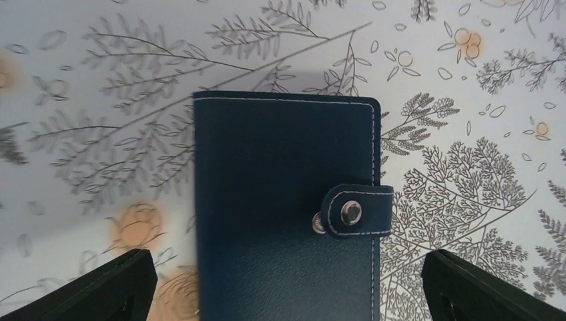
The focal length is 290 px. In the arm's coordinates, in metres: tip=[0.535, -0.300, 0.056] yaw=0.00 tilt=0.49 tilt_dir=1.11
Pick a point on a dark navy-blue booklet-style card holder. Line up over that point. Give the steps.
Dark navy-blue booklet-style card holder: at (294, 203)
Spot straight below the gripper: (278, 246)
Offset right in the image ≈ 0.006 m
Offset up in the image ≈ 0.017 m
Image right, in the arm's axes = (cos(yaw), sin(yaw)) = (cos(0.00), sin(0.00)) = (1.000, 0.000)
Image up, in the arm's axes = (-sin(yaw), cos(yaw)) = (0.000, 1.000)
Move = offset right * image right + offset up * image up = 0.006 * (1.000, 0.000) + 0.017 * (0.000, 1.000) = (0.006, 0.017) m
Goal = tip + move = (0.535, -0.300) + (0.006, 0.017) = (0.541, -0.283) m
Distance to move = sqrt(0.006^2 + 0.017^2) = 0.018 m
Lined up before moving (within 0.02 m)? 0.018 < 0.02, so yes
